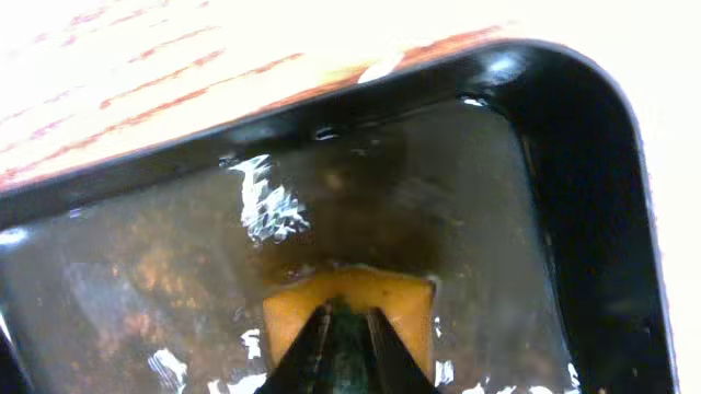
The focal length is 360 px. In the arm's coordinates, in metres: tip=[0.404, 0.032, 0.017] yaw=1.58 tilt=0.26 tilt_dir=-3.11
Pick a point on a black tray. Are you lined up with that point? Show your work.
Black tray: pixel (597, 219)
Going straight down, the gripper lands at: (346, 326)
Gap right in the image: about 0.060 m
Gap up in the image: about 0.030 m
Image right, in the arm's axes = (cos(yaw), sin(yaw)) = (cos(1.58), sin(1.58)) = (-0.009, 1.000)
Image up, in the arm's axes = (-sin(yaw), cos(yaw)) = (-1.000, -0.009)
Move = gap right * image right + gap up * image up = 0.060 * (-0.009, 1.000) + 0.030 * (-1.000, -0.009) = (-0.031, 0.060) m
Target = tip + move = (0.404, 0.032) + (-0.031, 0.060) = (0.373, 0.092) m
Distance to move = sqrt((-0.031)^2 + 0.060^2) = 0.068 m
Lined up (within 0.02 m)? 0.068 >= 0.02, so no
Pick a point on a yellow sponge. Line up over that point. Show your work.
Yellow sponge: pixel (345, 294)
Going straight down, the gripper lands at: (346, 326)
Gap right in the image: about 0.000 m
Gap up in the image: about 0.009 m
Image right, in the arm's axes = (cos(yaw), sin(yaw)) = (cos(1.58), sin(1.58)) = (-0.009, 1.000)
Image up, in the arm's axes = (-sin(yaw), cos(yaw)) = (-1.000, -0.009)
Move = gap right * image right + gap up * image up = 0.000 * (-0.009, 1.000) + 0.009 * (-1.000, -0.009) = (-0.009, 0.000) m
Target = tip + move = (0.404, 0.032) + (-0.009, 0.000) = (0.395, 0.032) m
Distance to move = sqrt((-0.009)^2 + 0.000^2) = 0.009 m
Lined up to begin with (within 0.02 m)? 0.009 < 0.02, so yes
